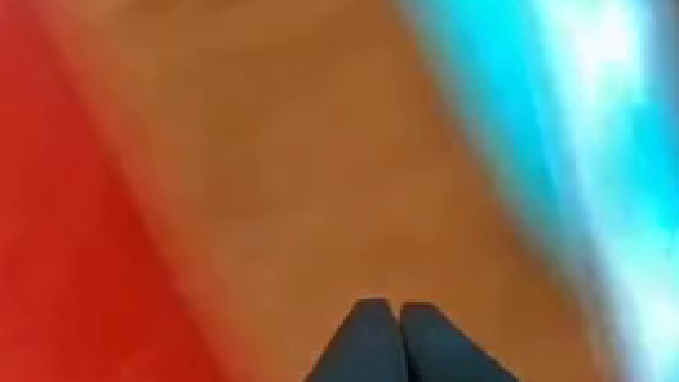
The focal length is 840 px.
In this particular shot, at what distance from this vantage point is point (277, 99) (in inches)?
4.32

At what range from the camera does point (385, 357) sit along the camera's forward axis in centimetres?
8.8

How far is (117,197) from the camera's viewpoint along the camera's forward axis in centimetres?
10.9

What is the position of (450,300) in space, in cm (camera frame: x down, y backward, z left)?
(1.5, -11.7, -1.5)

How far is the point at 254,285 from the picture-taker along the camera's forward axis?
11.1 centimetres

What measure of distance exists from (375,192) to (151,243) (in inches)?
1.21

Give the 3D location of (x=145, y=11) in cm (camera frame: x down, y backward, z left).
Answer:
(-2.2, -10.5, 2.4)

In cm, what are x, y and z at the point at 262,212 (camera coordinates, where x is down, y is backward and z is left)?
(0.3, -11.0, 1.0)

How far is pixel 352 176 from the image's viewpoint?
4.43 inches

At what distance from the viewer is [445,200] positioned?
11.5 cm

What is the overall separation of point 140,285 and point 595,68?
65 millimetres

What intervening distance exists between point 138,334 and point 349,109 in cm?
4.1

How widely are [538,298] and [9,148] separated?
0.074 meters

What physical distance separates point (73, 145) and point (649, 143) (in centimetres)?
7.4

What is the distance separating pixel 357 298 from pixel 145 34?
0.145ft

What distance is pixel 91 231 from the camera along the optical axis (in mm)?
108

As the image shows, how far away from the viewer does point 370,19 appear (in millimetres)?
111

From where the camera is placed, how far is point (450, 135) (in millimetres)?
115
